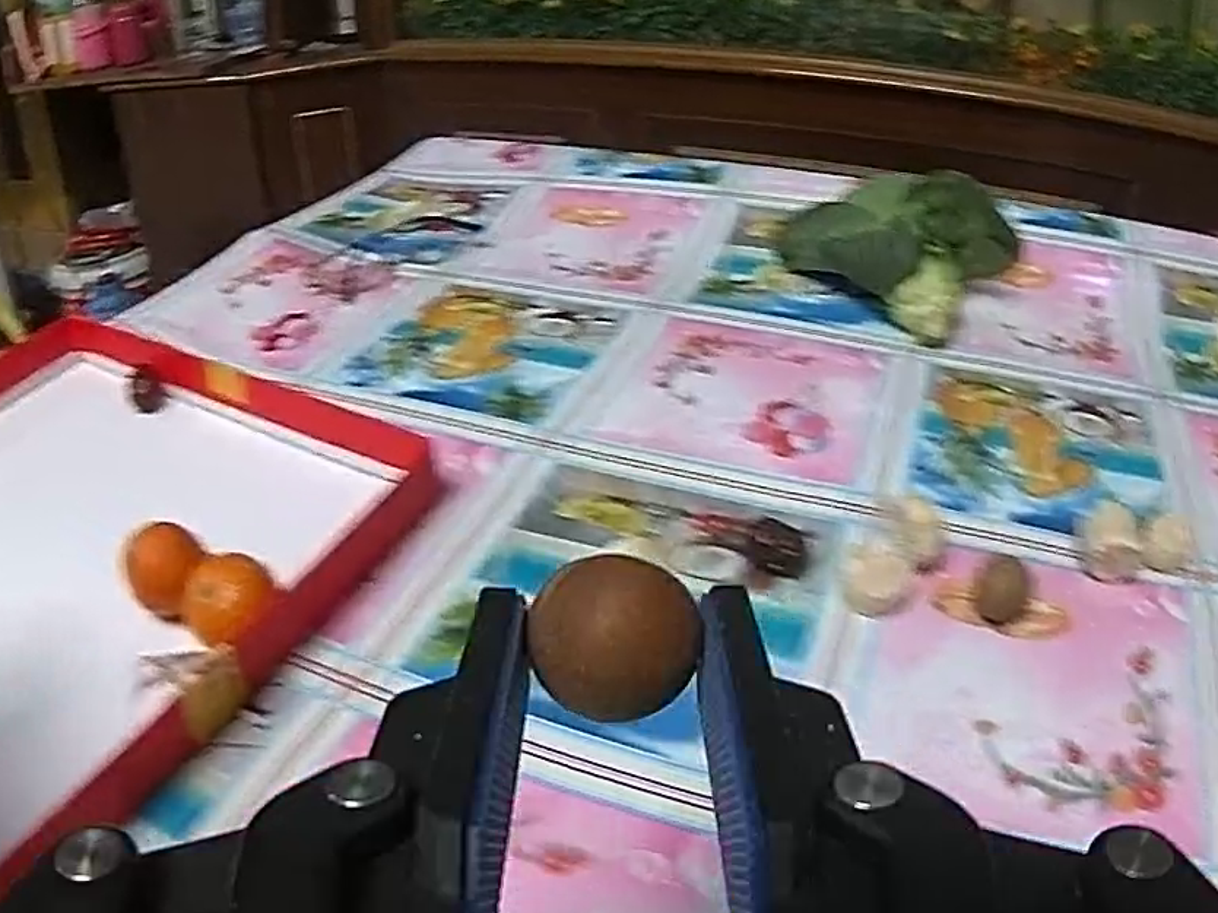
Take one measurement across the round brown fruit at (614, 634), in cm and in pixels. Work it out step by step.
Real span: about 2.1 cm
Edges: (614, 554), (614, 722)
Span in pixels = 722 - 554 = 168 px
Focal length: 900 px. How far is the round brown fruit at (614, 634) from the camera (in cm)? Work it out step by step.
Depth = focal length * real span / span in pixels = 900 * 2.1 / 168 = 11.2 cm
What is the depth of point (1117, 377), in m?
0.434
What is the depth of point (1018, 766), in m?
0.239
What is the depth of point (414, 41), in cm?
149.6
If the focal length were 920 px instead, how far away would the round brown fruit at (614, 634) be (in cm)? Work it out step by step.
Depth = focal length * real span / span in pixels = 920 * 2.1 / 168 = 11.5 cm
